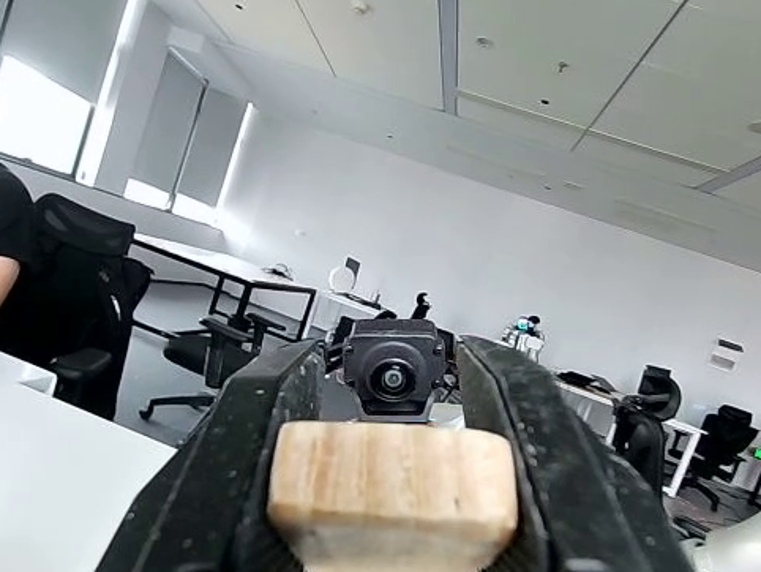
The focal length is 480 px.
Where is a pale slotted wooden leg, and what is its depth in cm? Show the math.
Pixel: (390, 511)
Endpoints: (270, 517), (515, 524)
Span in the image = sqrt((515 - 270)**2 + (524 - 517)**2) = 245 px
Physical span ~ 3.0 cm
Depth = focal length * physical span / span in the image = 480 * 3.0 / 245 = 5.9 cm
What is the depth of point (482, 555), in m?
0.062
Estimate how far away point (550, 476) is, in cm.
5.8
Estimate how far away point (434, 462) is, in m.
0.062
